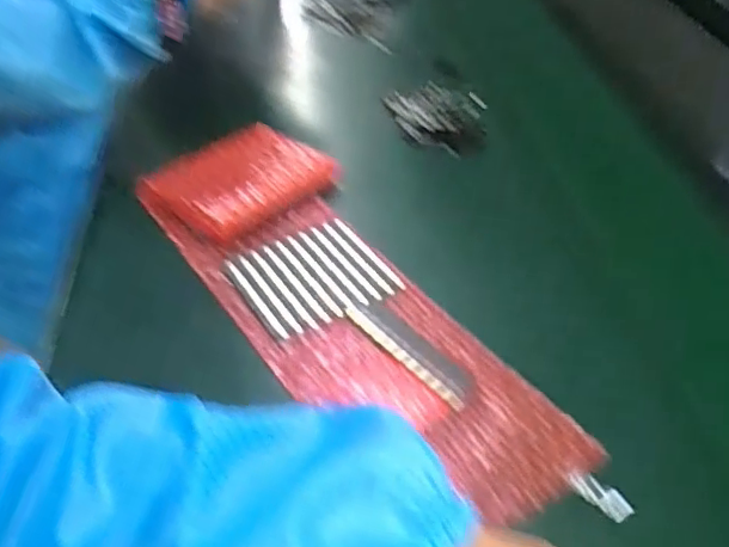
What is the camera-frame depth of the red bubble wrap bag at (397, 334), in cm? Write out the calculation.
Edges: (189, 153), (531, 516)
True span across the view: about 33.5 cm
Span in the image = sqrt((531 - 189)^2 + (516 - 153)^2) = 499 px
Focal length: about 700 px
Depth = focal length * true span / span in the image = 700 * 33.5 / 499 = 47.0 cm
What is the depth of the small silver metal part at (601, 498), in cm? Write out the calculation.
Edges: (573, 475), (630, 516)
True span across the view: about 3.5 cm
Span in the image = sqrt((630 - 573)^2 + (516 - 475)^2) = 70 px
Depth = focal length * true span / span in the image = 700 * 3.5 / 70 = 35.0 cm
